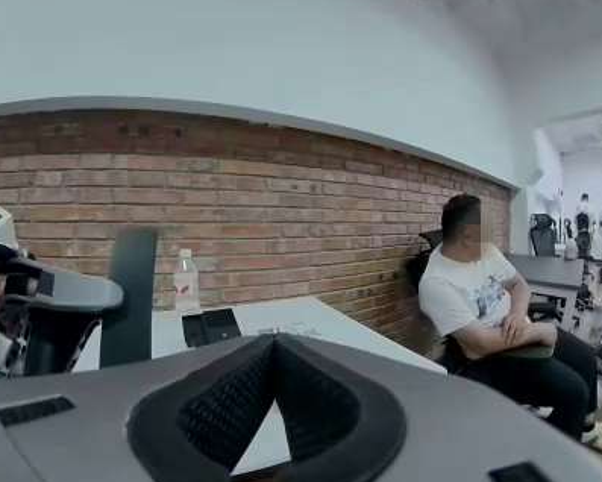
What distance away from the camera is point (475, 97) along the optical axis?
4.598 ft

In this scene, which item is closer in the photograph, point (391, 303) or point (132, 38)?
point (132, 38)

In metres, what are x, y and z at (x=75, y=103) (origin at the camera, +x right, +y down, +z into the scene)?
(-0.699, -0.422, 0.440)

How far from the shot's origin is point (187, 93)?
1.846 ft

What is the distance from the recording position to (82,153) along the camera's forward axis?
0.538 meters

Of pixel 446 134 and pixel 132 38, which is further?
pixel 446 134

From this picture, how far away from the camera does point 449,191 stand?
142.1cm

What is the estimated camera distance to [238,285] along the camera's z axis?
0.825 meters

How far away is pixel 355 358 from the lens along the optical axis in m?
0.089

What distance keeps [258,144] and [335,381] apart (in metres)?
0.874

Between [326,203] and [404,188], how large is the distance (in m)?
0.522

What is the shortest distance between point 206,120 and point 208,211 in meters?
0.340

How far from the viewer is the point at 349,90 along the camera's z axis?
0.830 m

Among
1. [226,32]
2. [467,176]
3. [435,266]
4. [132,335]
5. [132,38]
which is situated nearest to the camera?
[132,335]

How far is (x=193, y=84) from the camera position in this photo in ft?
1.862

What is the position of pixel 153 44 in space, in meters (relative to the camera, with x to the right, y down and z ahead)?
(-0.458, -0.627, 0.491)

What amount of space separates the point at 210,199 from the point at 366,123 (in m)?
0.697

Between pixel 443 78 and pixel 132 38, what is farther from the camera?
pixel 443 78

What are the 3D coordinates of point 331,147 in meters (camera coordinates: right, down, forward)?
(0.140, -0.411, 0.968)

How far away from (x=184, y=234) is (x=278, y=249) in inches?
13.99

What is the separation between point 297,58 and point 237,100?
324 mm

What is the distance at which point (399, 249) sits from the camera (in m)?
1.201

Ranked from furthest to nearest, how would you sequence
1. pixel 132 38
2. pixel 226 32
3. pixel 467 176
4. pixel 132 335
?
pixel 467 176
pixel 226 32
pixel 132 38
pixel 132 335
